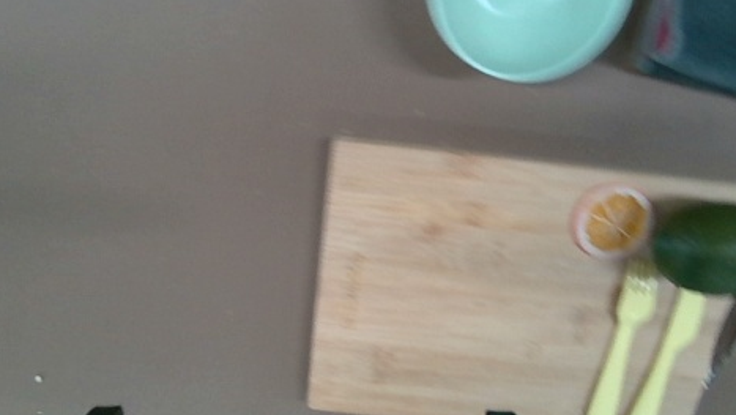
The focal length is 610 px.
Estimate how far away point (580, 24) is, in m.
0.393
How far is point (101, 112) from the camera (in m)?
0.458
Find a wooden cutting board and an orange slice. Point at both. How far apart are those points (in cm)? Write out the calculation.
Wooden cutting board: pixel (460, 303), depth: about 48.8 cm
Orange slice: pixel (610, 216), depth: about 45.6 cm
Offset in the image plane: about 12.8 cm
Depth offset = 48.8 - 45.6 = 3.2 cm
Total distance = sqrt(offset in the image plane^2 + depth offset^2) = sqrt(12.8^2 + 3.2^2) = 13.2 cm
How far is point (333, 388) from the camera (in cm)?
52.1
